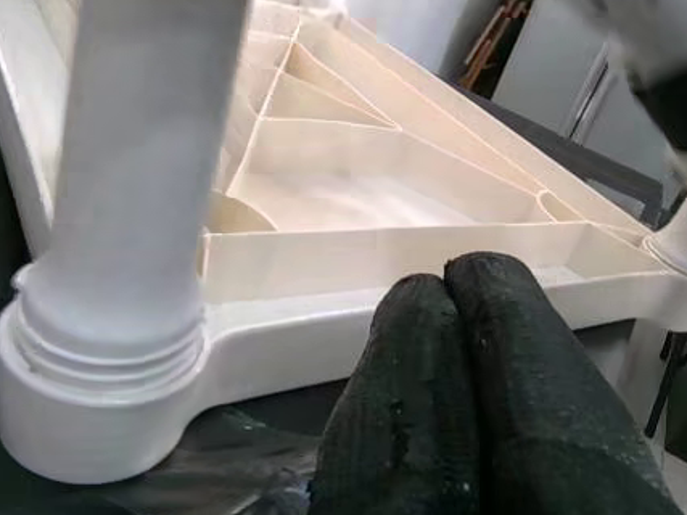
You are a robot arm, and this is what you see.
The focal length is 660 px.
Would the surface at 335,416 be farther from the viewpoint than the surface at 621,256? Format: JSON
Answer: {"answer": false}
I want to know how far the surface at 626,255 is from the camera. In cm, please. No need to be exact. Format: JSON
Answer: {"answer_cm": 35}
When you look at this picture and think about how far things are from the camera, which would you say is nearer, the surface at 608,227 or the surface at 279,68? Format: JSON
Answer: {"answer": "surface at 608,227"}
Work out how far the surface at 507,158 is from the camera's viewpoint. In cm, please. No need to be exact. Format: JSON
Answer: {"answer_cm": 42}
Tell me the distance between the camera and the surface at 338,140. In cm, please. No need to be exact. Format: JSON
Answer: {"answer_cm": 37}
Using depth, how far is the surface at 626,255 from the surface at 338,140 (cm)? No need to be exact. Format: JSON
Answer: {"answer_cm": 17}
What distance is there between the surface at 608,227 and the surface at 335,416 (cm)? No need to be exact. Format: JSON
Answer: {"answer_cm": 33}
